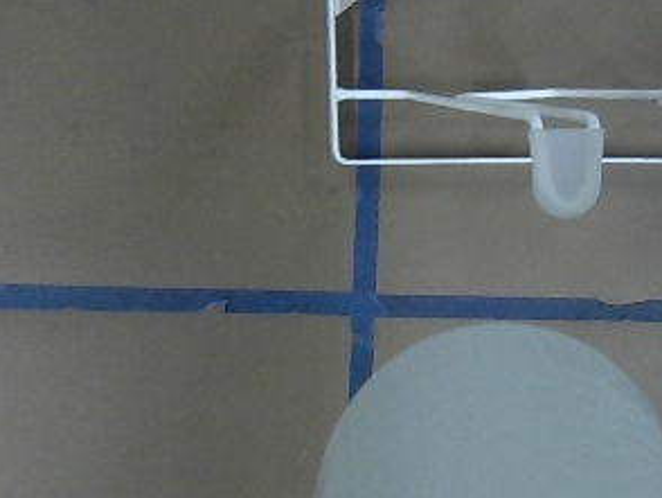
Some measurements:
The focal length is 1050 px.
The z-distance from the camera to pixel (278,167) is 42.7 cm.
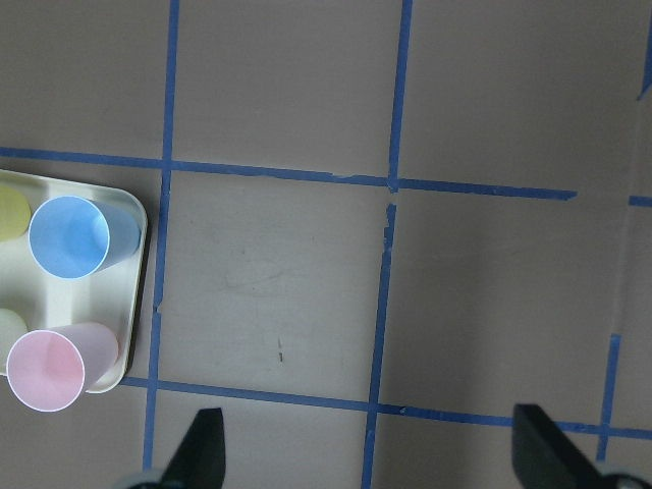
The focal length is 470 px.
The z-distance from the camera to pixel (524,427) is 13.6 cm.
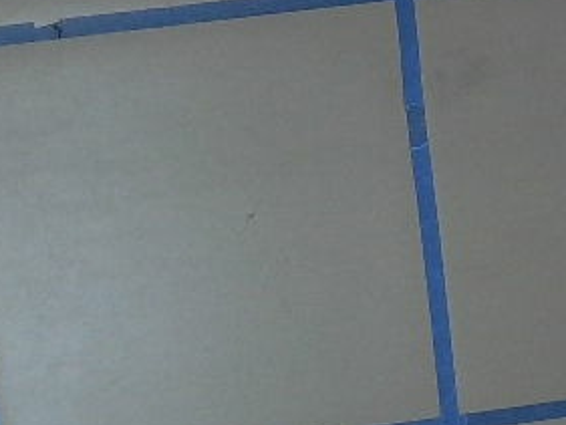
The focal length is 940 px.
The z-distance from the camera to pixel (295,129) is 49.8 cm.
